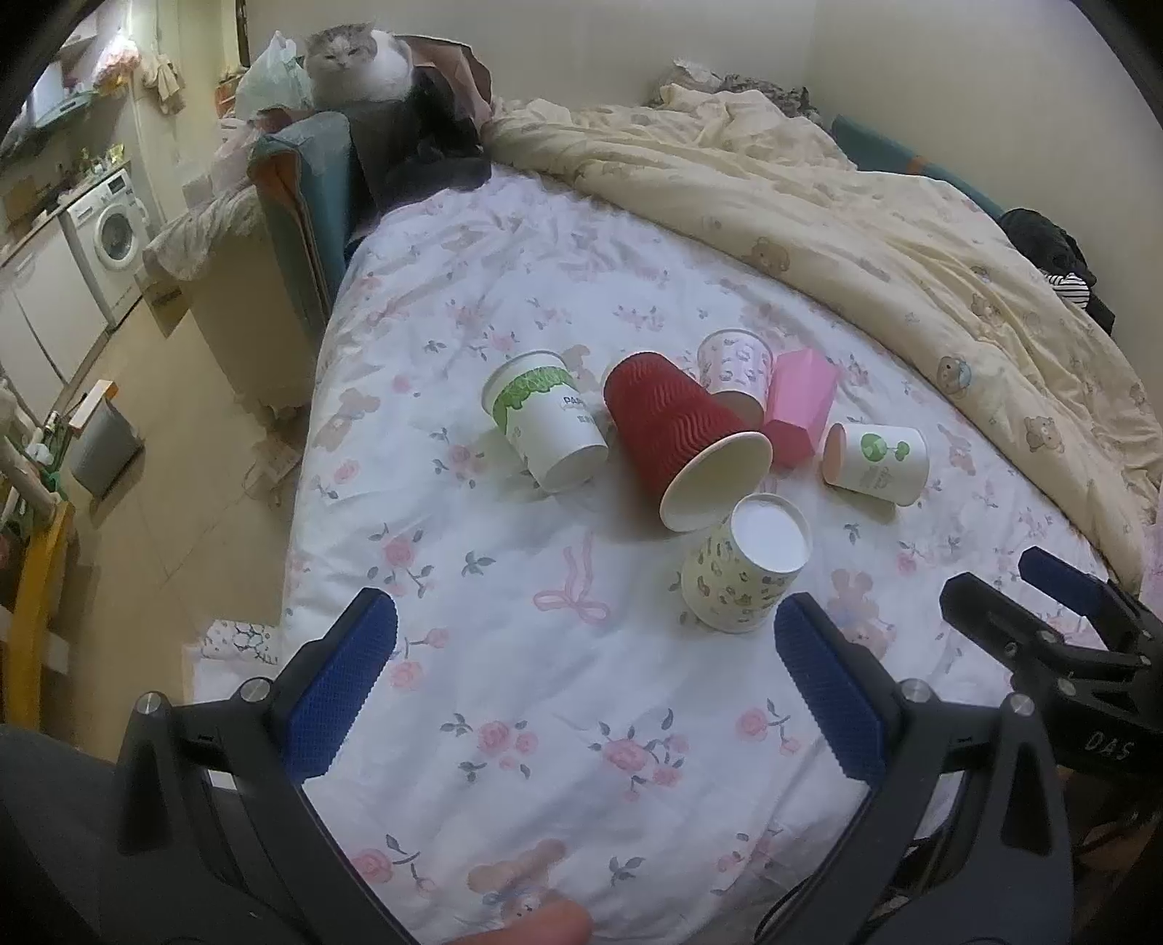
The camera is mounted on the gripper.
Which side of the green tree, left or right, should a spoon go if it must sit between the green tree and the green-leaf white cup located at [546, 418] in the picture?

Left

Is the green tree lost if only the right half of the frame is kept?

No

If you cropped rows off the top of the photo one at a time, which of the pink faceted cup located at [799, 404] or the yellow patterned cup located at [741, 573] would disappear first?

The pink faceted cup

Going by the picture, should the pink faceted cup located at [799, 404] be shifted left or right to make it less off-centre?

Left

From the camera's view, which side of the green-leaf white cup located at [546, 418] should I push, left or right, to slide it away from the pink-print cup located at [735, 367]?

Right

